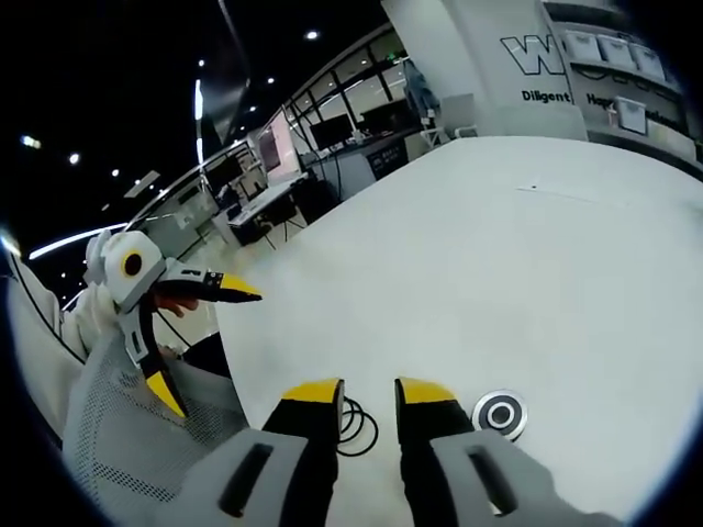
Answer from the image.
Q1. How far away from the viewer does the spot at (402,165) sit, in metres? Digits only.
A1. 2.219

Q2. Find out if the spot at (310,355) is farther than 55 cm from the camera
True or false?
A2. False.

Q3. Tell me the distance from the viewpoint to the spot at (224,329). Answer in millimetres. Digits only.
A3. 365

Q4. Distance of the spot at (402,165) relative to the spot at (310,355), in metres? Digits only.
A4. 2.341

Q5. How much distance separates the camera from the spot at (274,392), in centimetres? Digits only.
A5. 22.2

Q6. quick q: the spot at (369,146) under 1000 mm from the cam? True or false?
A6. False.

